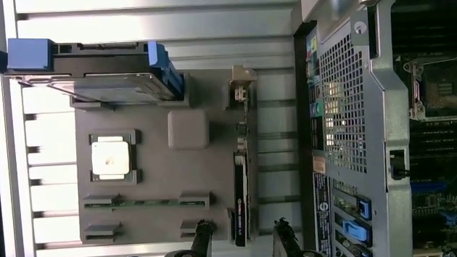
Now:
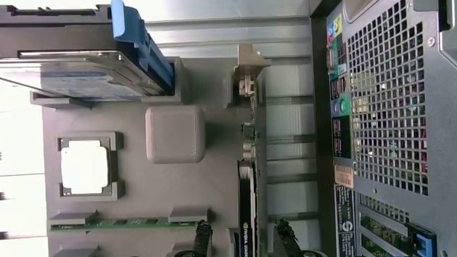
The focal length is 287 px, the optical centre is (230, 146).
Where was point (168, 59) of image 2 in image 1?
[179, 72]
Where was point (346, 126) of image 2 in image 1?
[320, 125]
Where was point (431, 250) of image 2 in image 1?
[367, 210]
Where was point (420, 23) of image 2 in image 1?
[360, 52]
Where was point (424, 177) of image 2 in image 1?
[364, 160]
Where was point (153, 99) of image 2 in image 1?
[166, 103]
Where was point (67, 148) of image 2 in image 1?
[96, 142]
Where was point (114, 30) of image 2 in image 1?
[150, 60]
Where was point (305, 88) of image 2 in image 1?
[289, 94]
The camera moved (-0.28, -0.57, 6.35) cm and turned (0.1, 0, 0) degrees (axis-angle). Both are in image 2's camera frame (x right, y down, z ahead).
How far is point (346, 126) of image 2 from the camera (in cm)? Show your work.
Match in image 1: (320, 125)
Lens distortion: small
Corrected for the turn = (320, 125) rotated by (-0.1, 0, 0) degrees = (320, 126)
Parallax in x = 320 - 346 = -26 px
Pixels from centre = 320 - 230 = 90 px
Depth = (focal length × move right - pixels from centre × move ahead) / parallax = (287 × (-0.28) - 90 × 6.35) / (-26) = (-80.36 - 571.5) / (-26) = -651.86 / (-26) = 25.1 cm
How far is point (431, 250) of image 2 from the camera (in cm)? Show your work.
Match in image 1: (367, 210)
Lens distortion: small
Corrected for the turn = (367, 210) rotated by (-0.1, 0, 0) degrees = (367, 211)
Parallax in x = 367 - 431 = -64 px
Pixels from centre = 367 - 230 = 137 px
Depth = (focal length × move right - pixels from centre × move ahead) / parallax = (287 × (-0.28) - 137 × 6.35) / (-64) = (-80.36 - 869.95) / (-64) = -950.31 / (-64) = 14.8 cm
